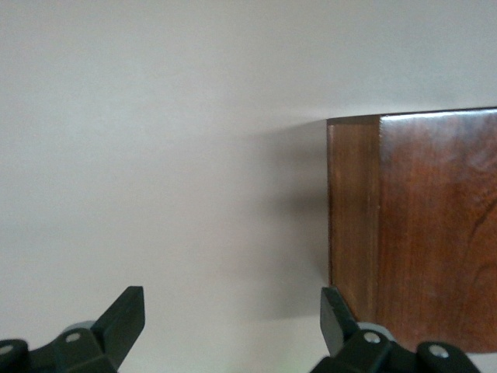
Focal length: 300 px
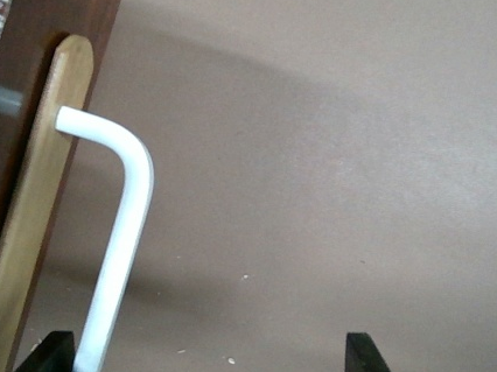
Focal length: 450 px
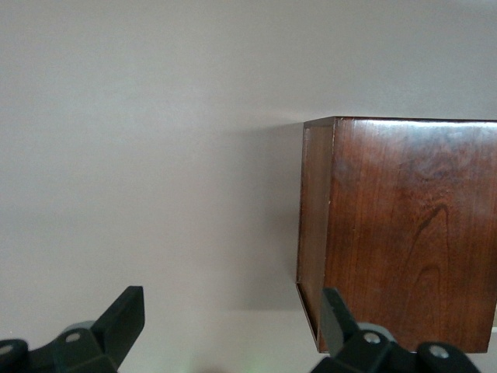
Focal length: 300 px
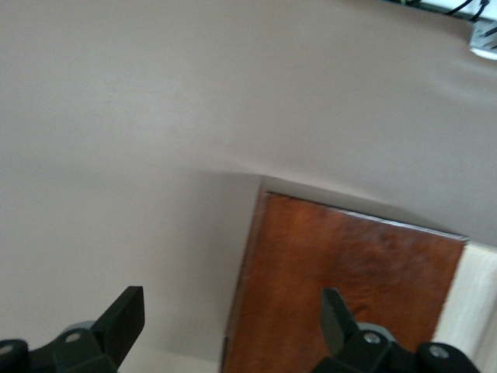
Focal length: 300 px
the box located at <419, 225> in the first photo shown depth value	0.386 m
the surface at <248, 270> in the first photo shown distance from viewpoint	0.615 m
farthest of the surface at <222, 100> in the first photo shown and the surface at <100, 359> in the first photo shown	the surface at <222, 100> in the first photo shown
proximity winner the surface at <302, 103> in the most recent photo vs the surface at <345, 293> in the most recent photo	the surface at <345, 293> in the most recent photo
